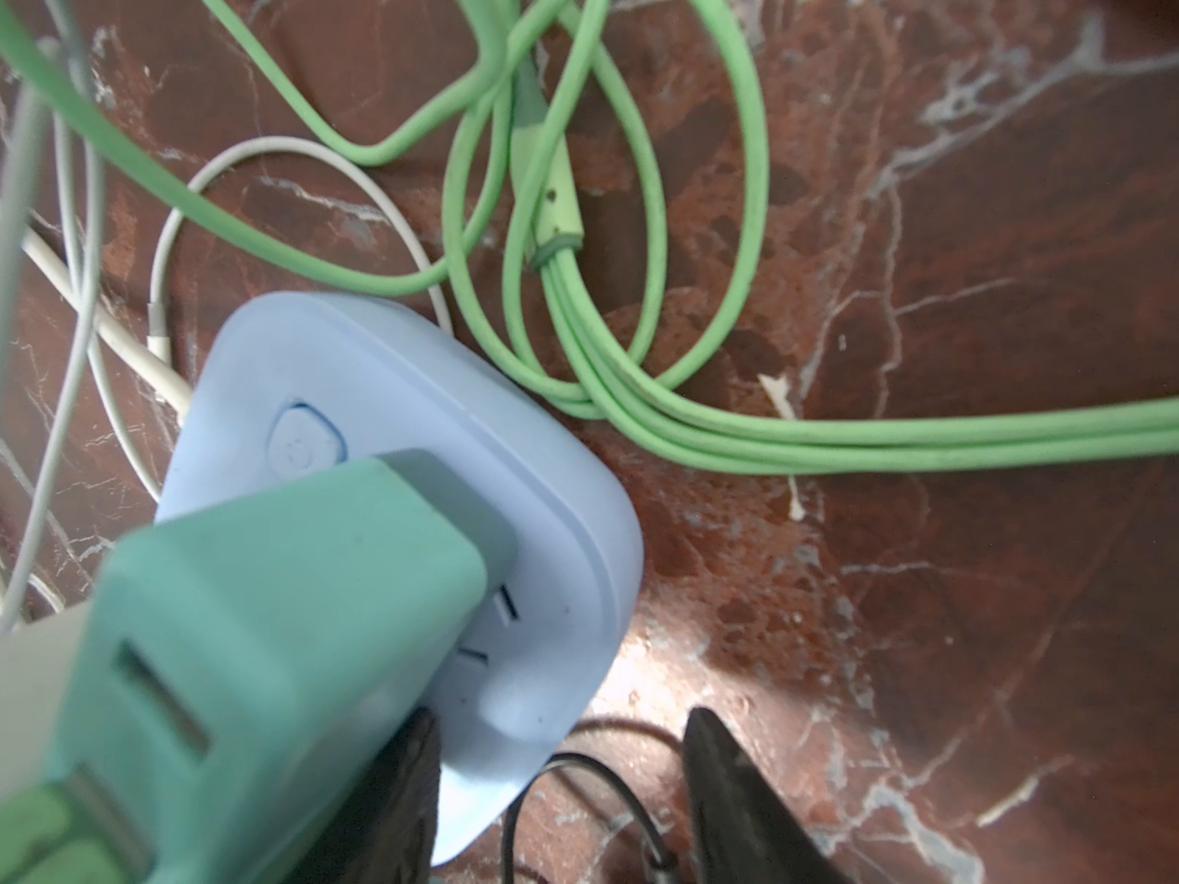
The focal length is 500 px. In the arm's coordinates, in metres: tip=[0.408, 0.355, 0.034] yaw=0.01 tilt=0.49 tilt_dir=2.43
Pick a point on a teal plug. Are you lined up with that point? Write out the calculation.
Teal plug: pixel (281, 612)
Going straight down, the gripper lands at: (551, 729)
Gap right in the image ~ -0.011 m
Gap up in the image ~ 0.041 m
Image right, in the arm's axes = (cos(yaw), sin(yaw)) = (cos(0.01), sin(0.01)) = (1.000, 0.010)
Image up, in the arm's axes = (-sin(yaw), cos(yaw)) = (-0.010, 1.000)
Move = gap right * image right + gap up * image up = -0.011 * (1.000, 0.010) + 0.041 * (-0.010, 1.000) = (-0.011, 0.041) m
New position = tip + move = (0.408, 0.355) + (-0.011, 0.041) = (0.397, 0.396) m
Distance to move = sqrt((-0.011)**2 + 0.041**2) = 0.042 m
Lined up (within 0.02 m)? 0.042 >= 0.02, so no
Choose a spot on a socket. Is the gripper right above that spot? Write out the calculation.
Socket: pixel (404, 398)
Going straight down, the gripper lands at: (551, 729)
Gap right in the image ~ -0.023 m
Gap up in the image ~ 0.058 m
Image right, in the arm's axes = (cos(yaw), sin(yaw)) = (cos(0.01), sin(0.01)) = (1.000, 0.010)
Image up, in the arm's axes = (-sin(yaw), cos(yaw)) = (-0.010, 1.000)
Move = gap right * image right + gap up * image up = -0.023 * (1.000, 0.010) + 0.058 * (-0.010, 1.000) = (-0.024, 0.058) m
New position = tip + move = (0.408, 0.355) + (-0.024, 0.058) = (0.384, 0.413) m
Distance to move = sqrt((-0.024)**2 + 0.058**2) = 0.063 m
Lined up (within 0.02 m)? 0.063 >= 0.02, so no
